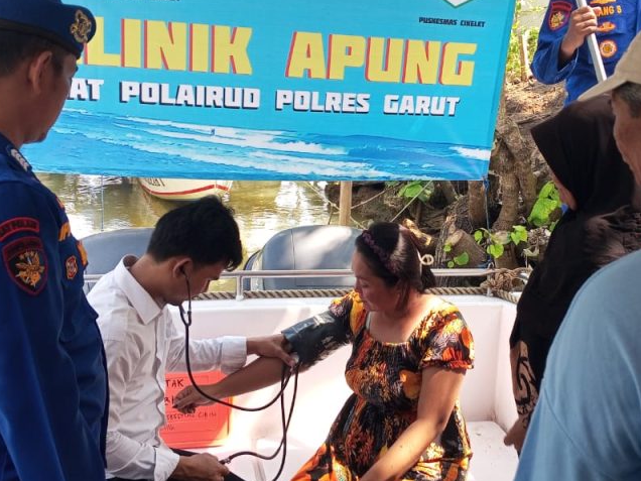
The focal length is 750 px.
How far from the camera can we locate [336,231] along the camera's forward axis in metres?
4.07

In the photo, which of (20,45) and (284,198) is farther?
(284,198)

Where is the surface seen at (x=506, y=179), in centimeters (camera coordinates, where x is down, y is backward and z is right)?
(-67, -816, 206)

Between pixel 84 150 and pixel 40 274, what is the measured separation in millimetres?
2217

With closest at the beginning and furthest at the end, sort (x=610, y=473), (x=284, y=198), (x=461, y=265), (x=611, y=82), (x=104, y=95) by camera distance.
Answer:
(x=610, y=473)
(x=611, y=82)
(x=104, y=95)
(x=461, y=265)
(x=284, y=198)

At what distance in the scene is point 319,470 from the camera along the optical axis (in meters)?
2.47

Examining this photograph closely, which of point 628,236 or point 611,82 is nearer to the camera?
point 611,82

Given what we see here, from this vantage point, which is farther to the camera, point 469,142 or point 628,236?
point 469,142

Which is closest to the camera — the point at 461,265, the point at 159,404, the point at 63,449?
the point at 63,449

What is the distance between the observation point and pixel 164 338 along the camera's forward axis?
2.31 meters

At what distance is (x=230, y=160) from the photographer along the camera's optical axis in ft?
11.4

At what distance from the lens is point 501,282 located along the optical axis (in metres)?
3.56

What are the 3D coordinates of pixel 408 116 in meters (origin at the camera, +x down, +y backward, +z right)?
(-0.58, -3.48, 0.41)

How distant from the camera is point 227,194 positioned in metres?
13.6

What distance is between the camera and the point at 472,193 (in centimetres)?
852

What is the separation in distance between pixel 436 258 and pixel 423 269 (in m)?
5.40

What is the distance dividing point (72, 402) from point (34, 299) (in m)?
0.21

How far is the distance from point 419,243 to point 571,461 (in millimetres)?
1785

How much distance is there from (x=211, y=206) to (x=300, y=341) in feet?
2.11

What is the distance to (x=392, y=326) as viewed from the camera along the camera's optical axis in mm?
2390

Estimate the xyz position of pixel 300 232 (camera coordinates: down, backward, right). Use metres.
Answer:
(-0.05, -4.02, -0.10)

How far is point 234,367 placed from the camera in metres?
2.57

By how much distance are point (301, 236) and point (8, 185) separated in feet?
9.02
